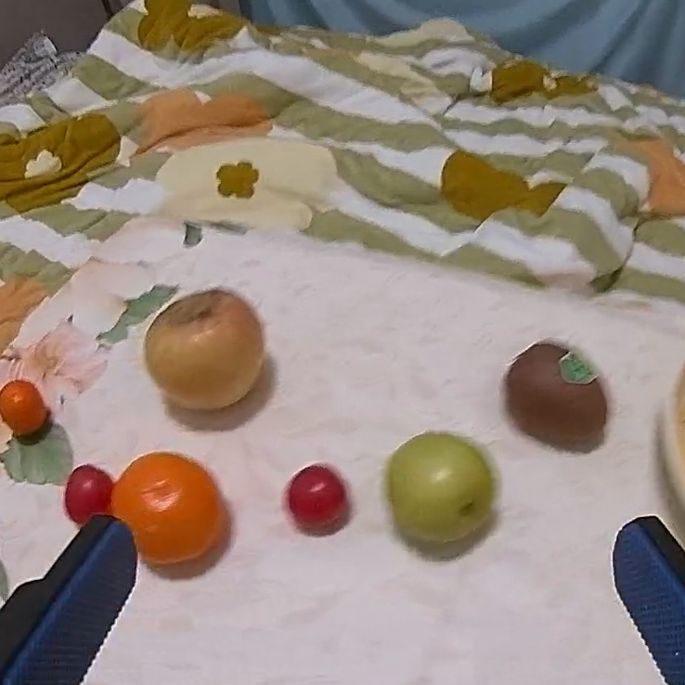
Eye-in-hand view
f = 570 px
Q1. In this photo, which way should my eyes move to go from the green apple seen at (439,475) to the red fruit seen at (315,492), left or right?
A: right
B: left
A1. B

Q2. If you stood facing the lens, would the green apple be on your right compared to the red fruit seen at (315,492)?
A: yes
B: no
A2. B

